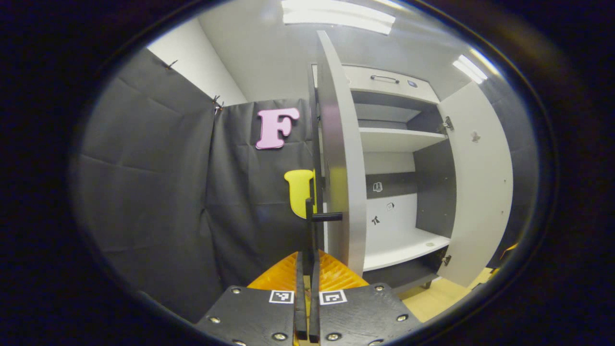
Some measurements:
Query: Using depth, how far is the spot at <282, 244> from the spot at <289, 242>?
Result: 42 millimetres
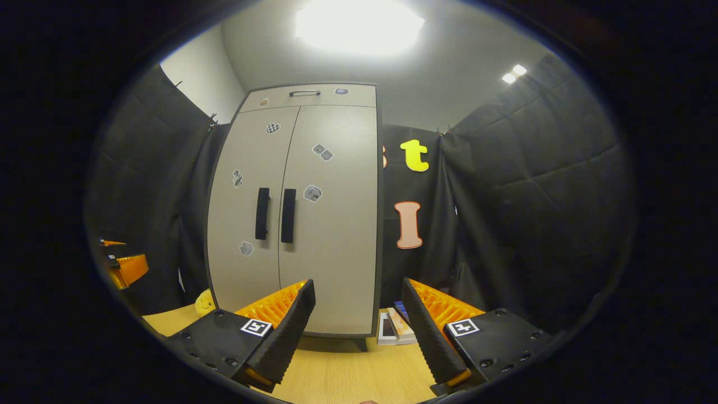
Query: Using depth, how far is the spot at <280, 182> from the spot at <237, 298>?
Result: 452 millimetres
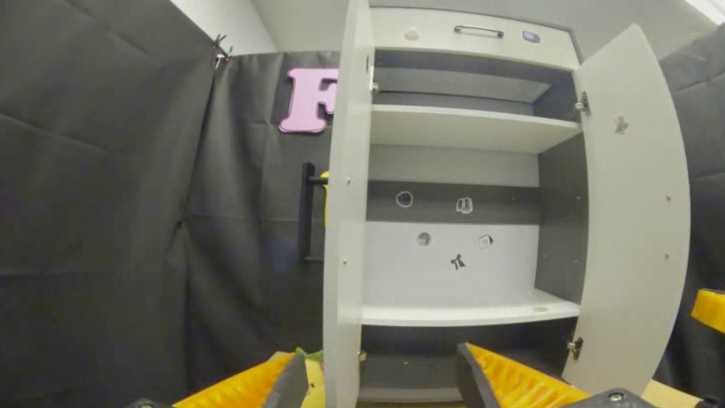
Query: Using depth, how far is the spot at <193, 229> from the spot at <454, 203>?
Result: 960 millimetres
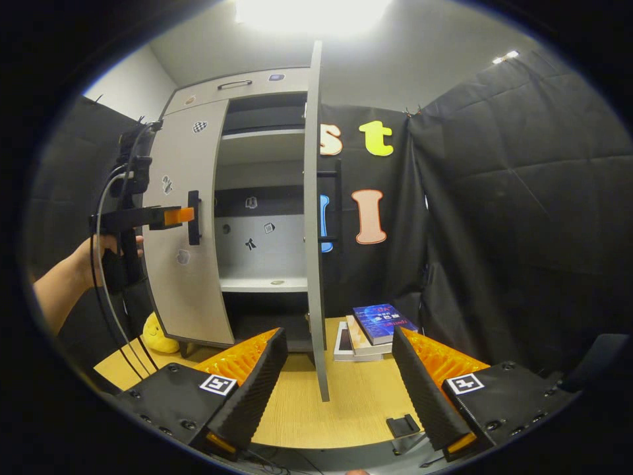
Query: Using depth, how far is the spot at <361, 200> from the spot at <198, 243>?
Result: 662 millimetres
